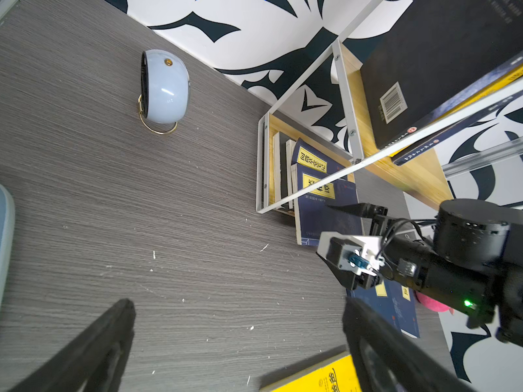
- To list the navy book near column 318, row 218 after the black book near column 453, row 45 when naming things across the image from one edge to the other, which edge, left or right, do you begin at?
[A] left
[B] right
- B
- Scanning the photo from the right edge inward, does the navy book near column 318, row 218 show up earlier than the black book near column 453, row 45?
[A] yes
[B] no
- B
- If a torch held at the camera lights two identical objects, which ends up lit more weakly, the navy book near column 318, row 218 or the black book near column 453, row 45?
[A] the black book
[B] the navy book
- B
